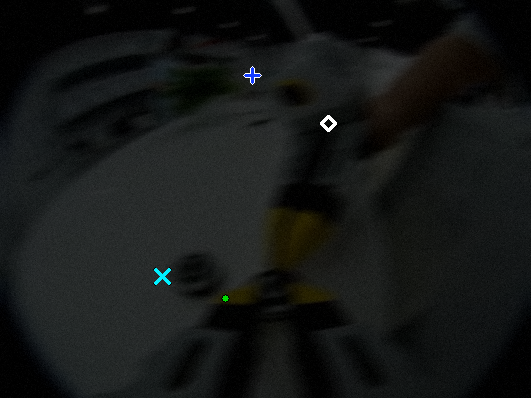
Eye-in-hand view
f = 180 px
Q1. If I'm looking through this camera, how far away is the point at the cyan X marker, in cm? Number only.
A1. 14.7

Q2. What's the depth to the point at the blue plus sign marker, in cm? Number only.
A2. 405.2

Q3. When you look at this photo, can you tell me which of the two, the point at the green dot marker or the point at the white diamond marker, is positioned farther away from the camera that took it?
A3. point at the white diamond marker

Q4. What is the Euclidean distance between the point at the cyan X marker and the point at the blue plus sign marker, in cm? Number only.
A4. 545.9

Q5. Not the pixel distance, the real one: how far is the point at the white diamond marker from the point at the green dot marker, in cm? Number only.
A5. 15.3

